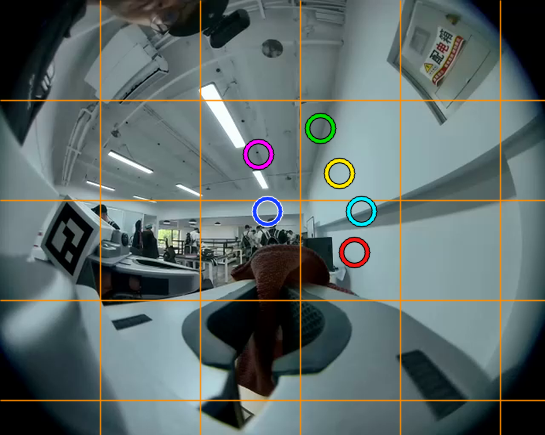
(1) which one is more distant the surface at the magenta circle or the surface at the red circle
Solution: the surface at the magenta circle
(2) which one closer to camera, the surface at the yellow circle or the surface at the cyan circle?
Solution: the surface at the cyan circle
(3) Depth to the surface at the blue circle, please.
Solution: 5.12 m
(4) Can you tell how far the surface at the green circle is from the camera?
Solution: 2.16 m
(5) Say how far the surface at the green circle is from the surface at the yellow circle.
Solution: 1.16 m
